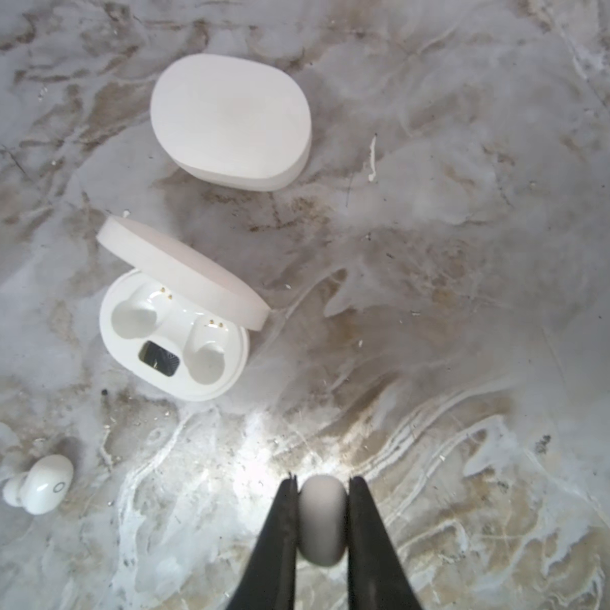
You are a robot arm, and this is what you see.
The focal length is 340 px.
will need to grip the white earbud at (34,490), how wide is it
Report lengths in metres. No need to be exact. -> 0.02
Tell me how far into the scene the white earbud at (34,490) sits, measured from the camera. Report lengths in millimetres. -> 137
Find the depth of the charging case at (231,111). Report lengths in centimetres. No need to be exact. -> 13
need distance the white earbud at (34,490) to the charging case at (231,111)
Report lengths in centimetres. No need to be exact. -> 16
